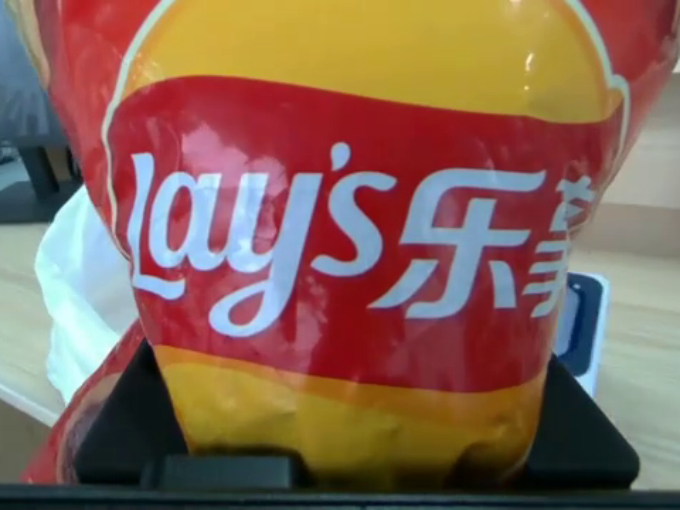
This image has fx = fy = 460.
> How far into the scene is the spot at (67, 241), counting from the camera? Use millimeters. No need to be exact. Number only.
305
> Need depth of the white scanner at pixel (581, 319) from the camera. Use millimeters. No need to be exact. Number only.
277
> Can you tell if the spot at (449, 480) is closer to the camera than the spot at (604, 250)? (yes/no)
yes
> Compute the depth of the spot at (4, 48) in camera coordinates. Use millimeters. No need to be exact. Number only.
646
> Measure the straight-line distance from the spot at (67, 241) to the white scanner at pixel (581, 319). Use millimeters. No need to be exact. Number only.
331
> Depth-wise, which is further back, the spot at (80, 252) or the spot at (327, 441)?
spot at (80, 252)
